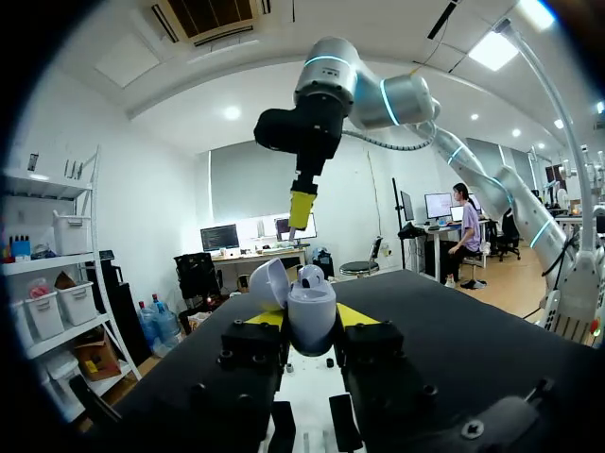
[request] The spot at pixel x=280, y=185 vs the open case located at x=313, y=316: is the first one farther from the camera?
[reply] Yes
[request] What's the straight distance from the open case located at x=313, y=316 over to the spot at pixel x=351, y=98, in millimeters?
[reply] Around 285 millimeters
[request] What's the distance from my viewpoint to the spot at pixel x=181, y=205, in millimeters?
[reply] Around 2481 millimeters
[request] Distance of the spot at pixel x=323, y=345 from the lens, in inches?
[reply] Around 3.7 inches
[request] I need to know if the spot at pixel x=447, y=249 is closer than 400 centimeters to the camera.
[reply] Yes
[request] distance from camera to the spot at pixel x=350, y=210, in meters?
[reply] Around 2.943 meters
